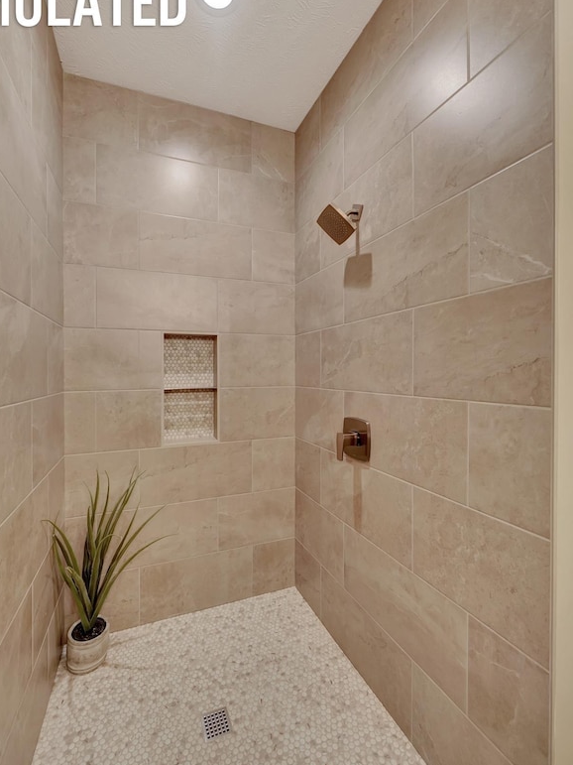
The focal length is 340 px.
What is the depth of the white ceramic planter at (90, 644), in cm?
129.6
